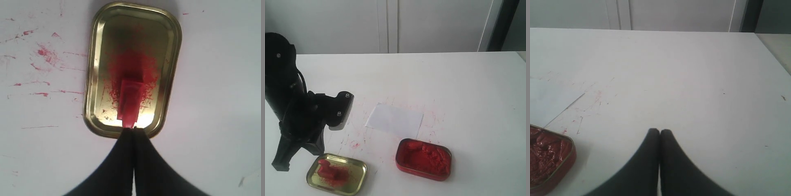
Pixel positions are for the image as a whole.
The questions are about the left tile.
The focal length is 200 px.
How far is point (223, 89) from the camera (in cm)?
20.8
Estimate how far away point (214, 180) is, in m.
0.236
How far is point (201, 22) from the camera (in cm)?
19.1
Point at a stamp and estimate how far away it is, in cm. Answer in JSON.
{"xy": [130, 102], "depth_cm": 19.2}
